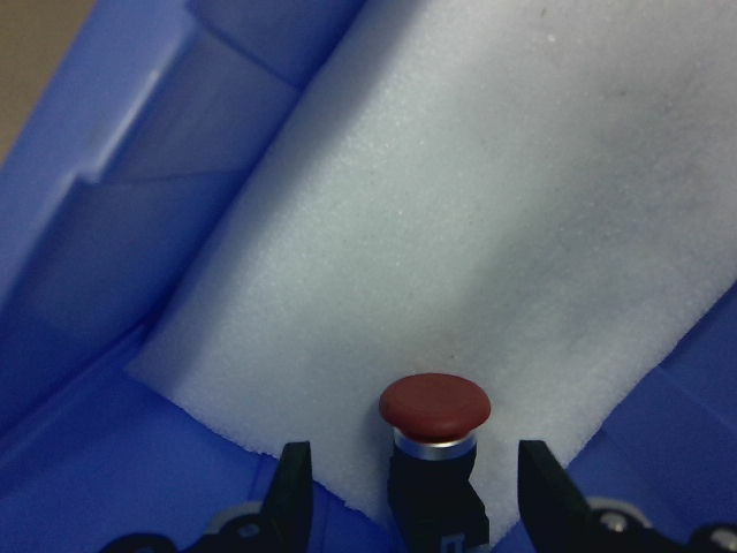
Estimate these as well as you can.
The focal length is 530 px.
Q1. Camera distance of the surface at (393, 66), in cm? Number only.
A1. 18.0

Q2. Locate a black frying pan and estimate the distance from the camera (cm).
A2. No black frying pan in view.

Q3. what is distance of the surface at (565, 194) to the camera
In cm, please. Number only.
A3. 19.1

